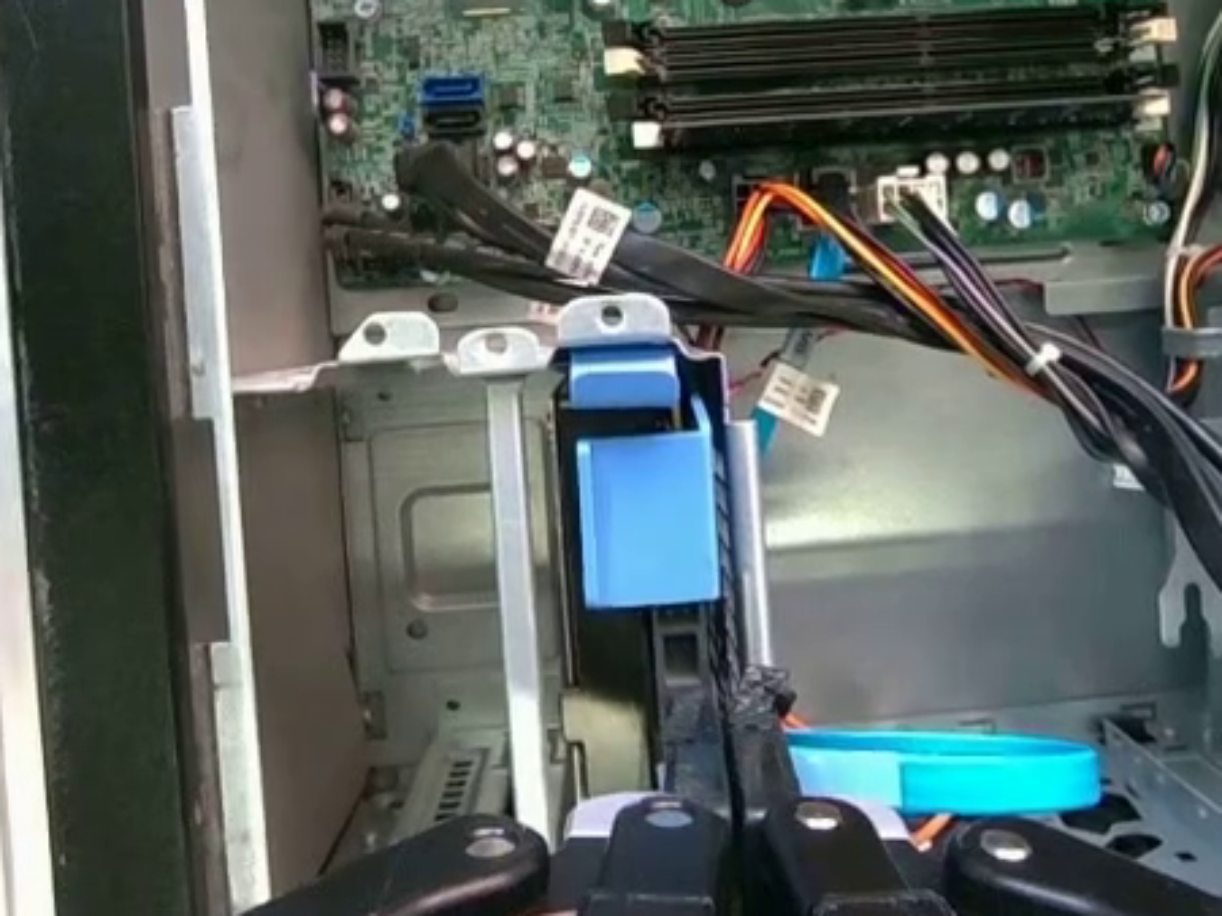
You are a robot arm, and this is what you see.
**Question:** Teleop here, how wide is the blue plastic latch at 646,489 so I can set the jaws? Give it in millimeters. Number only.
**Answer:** 21

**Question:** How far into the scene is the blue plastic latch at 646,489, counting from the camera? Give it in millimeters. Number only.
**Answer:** 165

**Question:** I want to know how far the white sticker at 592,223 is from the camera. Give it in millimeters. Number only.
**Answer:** 233

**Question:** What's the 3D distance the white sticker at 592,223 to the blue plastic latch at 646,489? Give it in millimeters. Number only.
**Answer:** 84

